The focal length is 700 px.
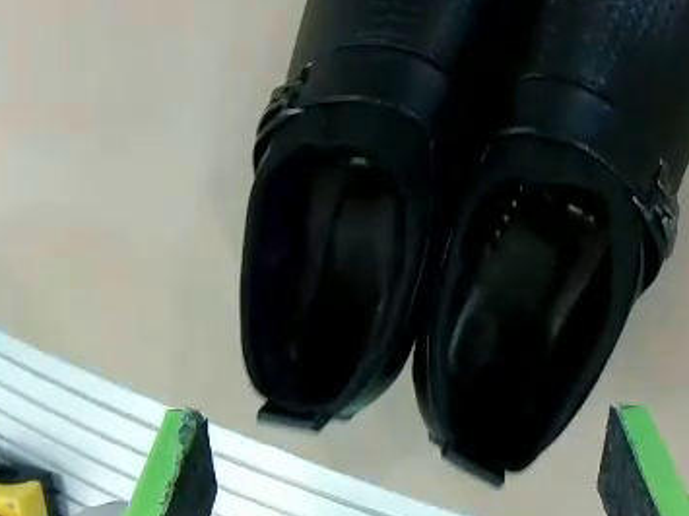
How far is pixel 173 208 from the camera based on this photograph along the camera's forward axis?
1.148ft

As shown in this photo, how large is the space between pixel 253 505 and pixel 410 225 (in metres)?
0.394

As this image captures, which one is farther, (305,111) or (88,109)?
(88,109)

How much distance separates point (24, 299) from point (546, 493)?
312 mm

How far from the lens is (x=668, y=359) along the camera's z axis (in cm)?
30.1

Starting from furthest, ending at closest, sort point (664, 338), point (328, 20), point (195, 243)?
point (195, 243), point (664, 338), point (328, 20)

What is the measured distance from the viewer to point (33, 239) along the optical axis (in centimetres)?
37.9

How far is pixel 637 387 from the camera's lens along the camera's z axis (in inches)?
12.13

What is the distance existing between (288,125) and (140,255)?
16.5cm

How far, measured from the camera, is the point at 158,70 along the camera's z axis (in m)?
0.337

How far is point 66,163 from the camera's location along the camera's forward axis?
0.362 metres

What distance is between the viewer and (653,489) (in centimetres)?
10.5

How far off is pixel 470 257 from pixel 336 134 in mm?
57

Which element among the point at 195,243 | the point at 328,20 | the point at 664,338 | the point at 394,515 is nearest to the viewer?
the point at 328,20

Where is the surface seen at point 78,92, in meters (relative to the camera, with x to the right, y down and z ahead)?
(-0.143, -0.088, 0.351)

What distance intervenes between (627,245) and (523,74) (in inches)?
2.56

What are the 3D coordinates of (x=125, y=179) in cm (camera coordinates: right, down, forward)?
(-11.5, -4.0, 35.4)

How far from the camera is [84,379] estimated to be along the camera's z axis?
561mm

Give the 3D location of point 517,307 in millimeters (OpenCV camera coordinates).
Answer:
(56, 16, 224)

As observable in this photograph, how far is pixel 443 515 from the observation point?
1.646 ft

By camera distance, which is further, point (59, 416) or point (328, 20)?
point (59, 416)

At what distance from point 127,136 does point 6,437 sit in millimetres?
406

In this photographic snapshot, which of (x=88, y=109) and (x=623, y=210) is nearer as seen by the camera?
(x=623, y=210)
